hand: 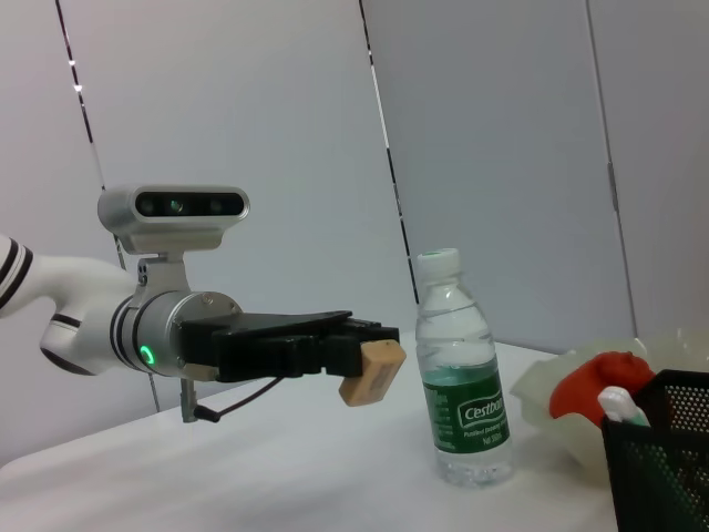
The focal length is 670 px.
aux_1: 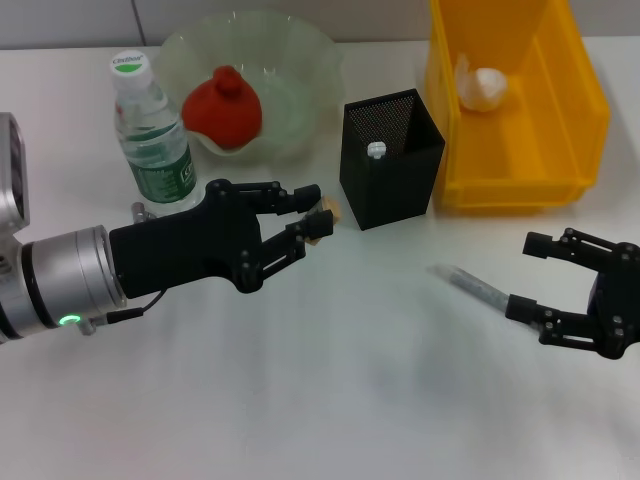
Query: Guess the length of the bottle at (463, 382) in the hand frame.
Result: 18 cm
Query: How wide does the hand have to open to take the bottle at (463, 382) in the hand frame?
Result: 6 cm
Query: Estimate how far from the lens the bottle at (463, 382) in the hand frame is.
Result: 49 cm
